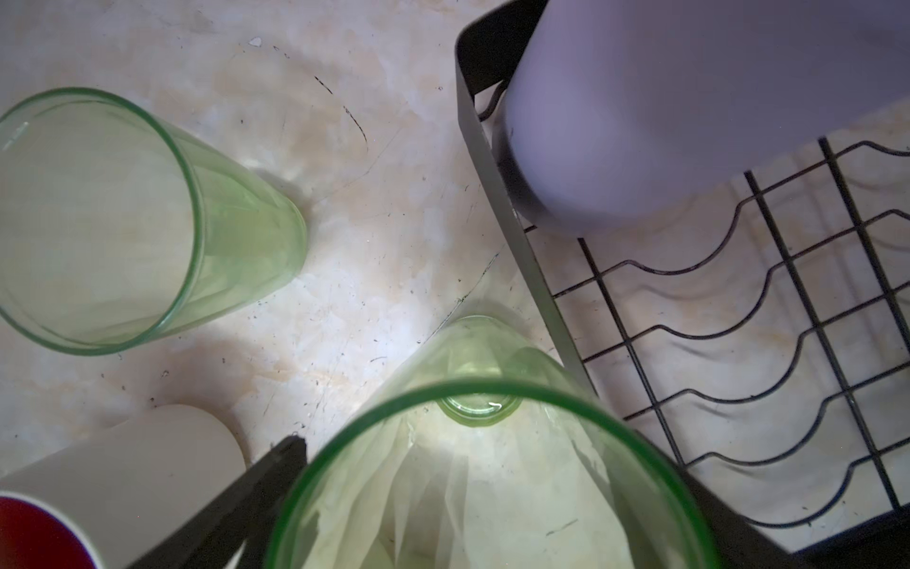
<question>how far forward along the tool axis is the dish rack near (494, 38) relative to the finger tips
Tell me briefly.</question>
<answer>Roughly 0.086 meters.</answer>
<question>alignment move for the dish rack? Tell me briefly.</question>
<answer>Correction is 0.015 meters to the right and 0.109 meters up.</answer>
